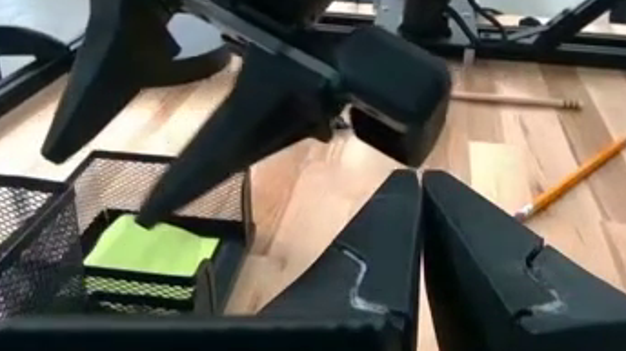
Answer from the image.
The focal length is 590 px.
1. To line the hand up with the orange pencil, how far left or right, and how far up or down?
The sideways and vertical offset from the gripper's axis to the orange pencil is 11 centimetres right and 17 centimetres down.
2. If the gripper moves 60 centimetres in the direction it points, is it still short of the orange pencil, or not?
No.
